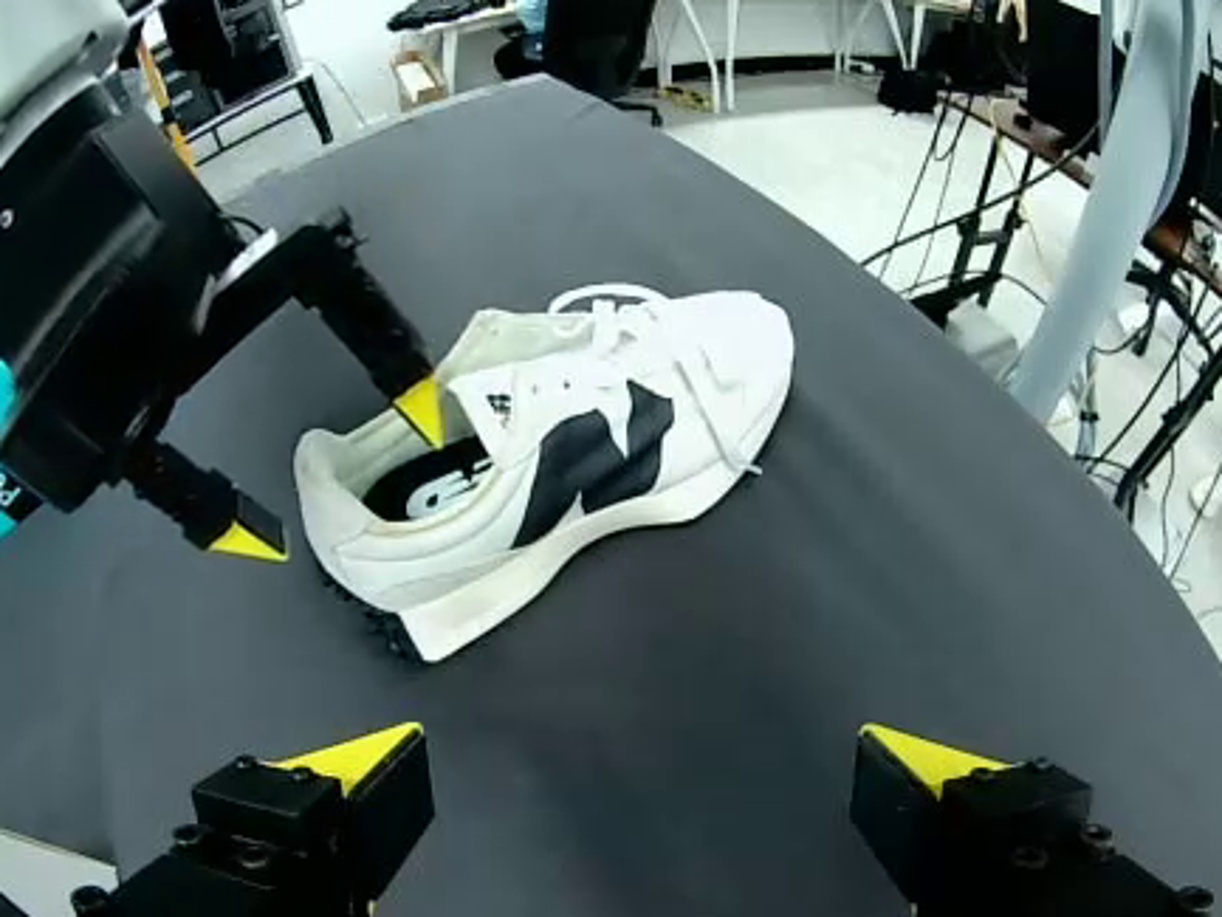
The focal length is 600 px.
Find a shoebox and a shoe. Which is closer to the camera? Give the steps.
Shoebox: pixel (419, 80), depth ≈ 202.3 cm
Shoe: pixel (613, 418), depth ≈ 26.6 cm
Comparison: 26.6 < 202.3
Closer to the camera: shoe
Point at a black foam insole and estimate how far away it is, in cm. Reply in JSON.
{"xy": [388, 498], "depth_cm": 26.6}
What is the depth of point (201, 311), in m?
0.126
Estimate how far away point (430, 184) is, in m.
0.612
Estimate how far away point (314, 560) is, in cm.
32.2
